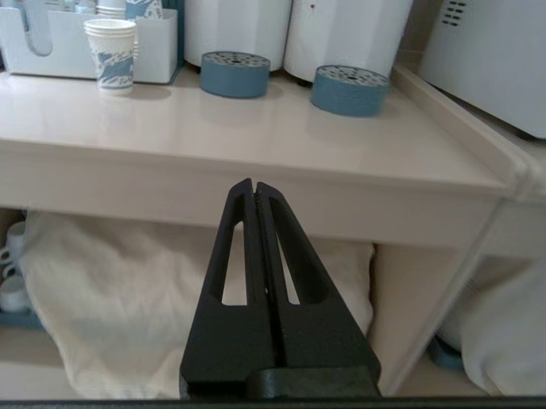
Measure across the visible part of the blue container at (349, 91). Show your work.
Actual span ≈ 11.4 cm
Edges: (313, 83), (384, 99)
Span in the image = √((384 - 313)² + (99 - 83)²) = 73 px
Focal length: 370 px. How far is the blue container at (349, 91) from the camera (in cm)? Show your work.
Depth = focal length × actual span / span in the image = 370 × 11.4 / 73 = 57.8 cm
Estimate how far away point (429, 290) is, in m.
0.565
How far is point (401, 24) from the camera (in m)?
0.637
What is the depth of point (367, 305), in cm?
72.8
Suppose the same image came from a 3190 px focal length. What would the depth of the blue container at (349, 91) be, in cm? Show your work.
Depth = focal length × actual span / span in the image = 3190 × 11.4 / 73 = 498.2 cm
